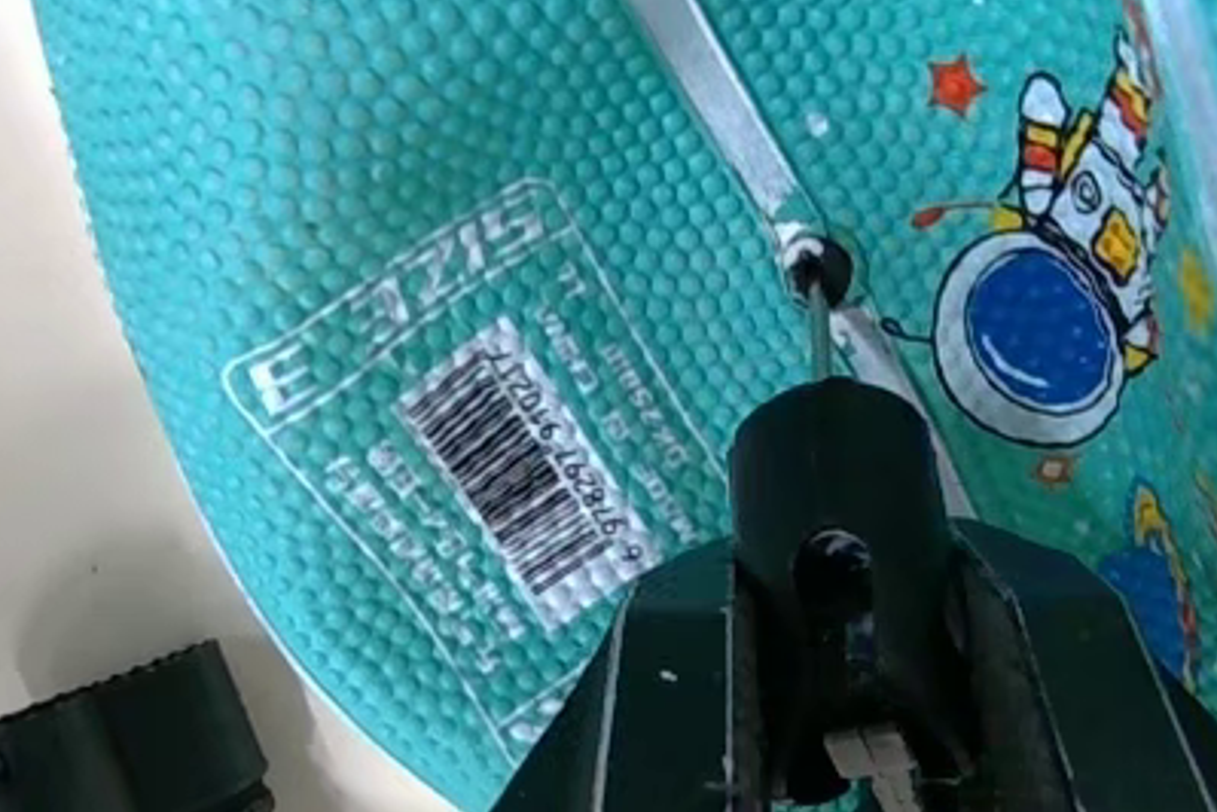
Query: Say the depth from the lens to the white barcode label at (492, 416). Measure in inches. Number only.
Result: 4.6
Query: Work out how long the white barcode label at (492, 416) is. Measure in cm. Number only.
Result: 2.7
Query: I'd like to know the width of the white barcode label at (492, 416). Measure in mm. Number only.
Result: 13
